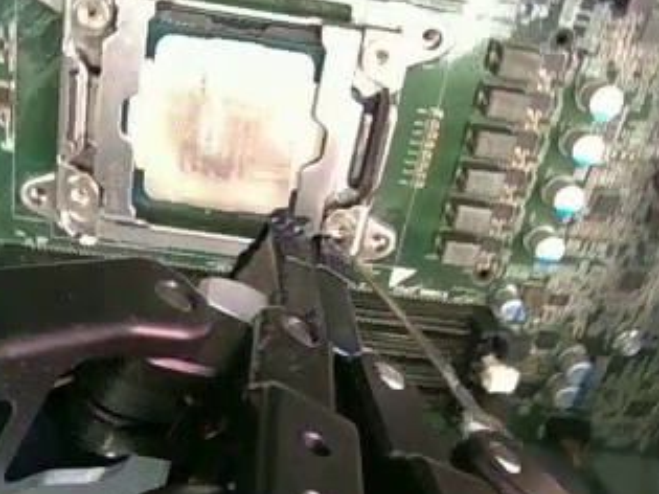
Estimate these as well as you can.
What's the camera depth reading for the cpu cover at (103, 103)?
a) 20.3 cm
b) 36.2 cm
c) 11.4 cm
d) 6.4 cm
a)
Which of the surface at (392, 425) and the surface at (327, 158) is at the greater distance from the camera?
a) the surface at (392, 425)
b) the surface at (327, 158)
b)
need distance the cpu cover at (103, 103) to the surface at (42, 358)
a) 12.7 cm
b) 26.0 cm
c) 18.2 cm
a)
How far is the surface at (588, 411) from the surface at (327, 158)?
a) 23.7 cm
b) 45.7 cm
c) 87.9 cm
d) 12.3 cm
d)
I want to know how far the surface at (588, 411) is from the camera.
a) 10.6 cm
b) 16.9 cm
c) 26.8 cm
c)
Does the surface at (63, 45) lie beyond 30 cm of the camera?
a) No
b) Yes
a)
